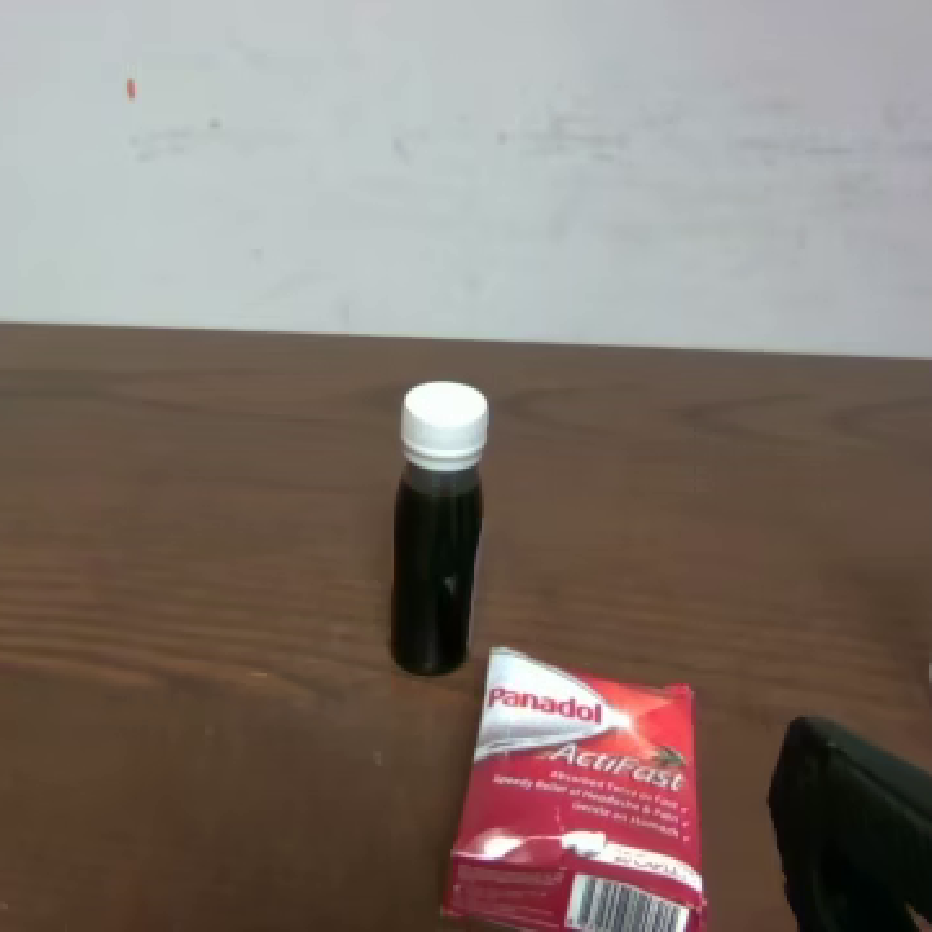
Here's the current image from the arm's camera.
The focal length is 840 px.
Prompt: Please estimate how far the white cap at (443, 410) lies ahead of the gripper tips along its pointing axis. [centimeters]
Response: 20

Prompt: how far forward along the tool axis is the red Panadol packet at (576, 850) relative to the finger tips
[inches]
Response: 4

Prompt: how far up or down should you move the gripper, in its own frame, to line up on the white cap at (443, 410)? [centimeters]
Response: 4 down

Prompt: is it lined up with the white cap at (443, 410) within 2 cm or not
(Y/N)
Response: N.

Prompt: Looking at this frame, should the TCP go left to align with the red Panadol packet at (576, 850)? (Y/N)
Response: N.

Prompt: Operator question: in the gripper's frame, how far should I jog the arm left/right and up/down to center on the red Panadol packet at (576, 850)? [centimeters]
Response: 6 right, then 13 down

